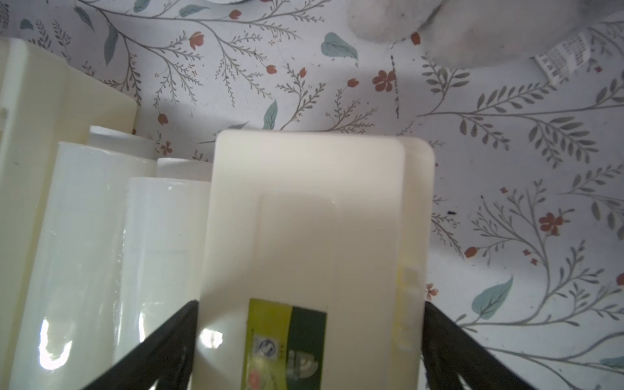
<question>If the end effector should aim straight at the plastic wrap roll located at [63, 354], what in-plane move is needed? (Unit: inches) Round it.</question>
<answer>7 inches left, then 3 inches down</answer>
<question>Is the gripper going to be short of the plastic wrap roll located at [63, 354] even after moving 0.4 inches in the direction it points? Yes or no?</question>
<answer>yes</answer>
